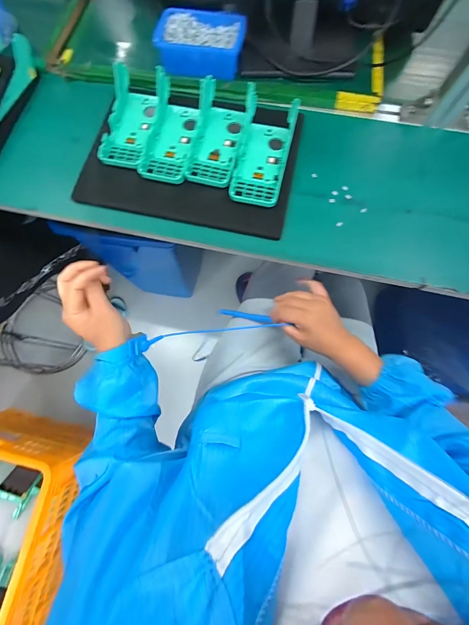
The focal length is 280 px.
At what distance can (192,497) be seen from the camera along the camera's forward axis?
0.238 metres

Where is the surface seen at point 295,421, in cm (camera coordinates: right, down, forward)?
(6.2, 11.0, 30.1)

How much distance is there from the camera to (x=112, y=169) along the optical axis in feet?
1.389

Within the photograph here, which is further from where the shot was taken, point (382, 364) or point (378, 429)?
point (382, 364)

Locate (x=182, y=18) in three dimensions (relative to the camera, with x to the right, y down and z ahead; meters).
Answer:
(-0.092, -0.522, 0.441)

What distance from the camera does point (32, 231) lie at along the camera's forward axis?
1.911 ft

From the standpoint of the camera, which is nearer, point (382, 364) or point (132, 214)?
point (382, 364)

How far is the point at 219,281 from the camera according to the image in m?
1.123

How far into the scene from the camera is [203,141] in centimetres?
43.9

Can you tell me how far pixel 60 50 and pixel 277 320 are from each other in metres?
0.673

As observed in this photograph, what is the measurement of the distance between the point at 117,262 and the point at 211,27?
0.795 meters

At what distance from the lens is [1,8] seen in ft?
1.512

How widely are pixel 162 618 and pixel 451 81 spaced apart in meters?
0.703

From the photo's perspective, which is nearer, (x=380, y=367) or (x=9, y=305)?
(x=380, y=367)

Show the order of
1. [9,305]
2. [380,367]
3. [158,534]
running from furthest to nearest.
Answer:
[9,305] > [380,367] > [158,534]

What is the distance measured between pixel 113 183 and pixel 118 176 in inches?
0.60

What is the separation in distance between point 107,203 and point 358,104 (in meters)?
0.473

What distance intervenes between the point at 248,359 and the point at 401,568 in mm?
341

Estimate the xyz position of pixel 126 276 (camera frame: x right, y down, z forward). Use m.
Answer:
(-0.438, -0.153, 1.089)

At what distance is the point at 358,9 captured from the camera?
0.427m

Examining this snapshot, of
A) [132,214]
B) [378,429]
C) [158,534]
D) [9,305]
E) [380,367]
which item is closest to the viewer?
[158,534]

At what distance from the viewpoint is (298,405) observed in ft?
1.032

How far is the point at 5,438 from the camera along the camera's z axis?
742 millimetres
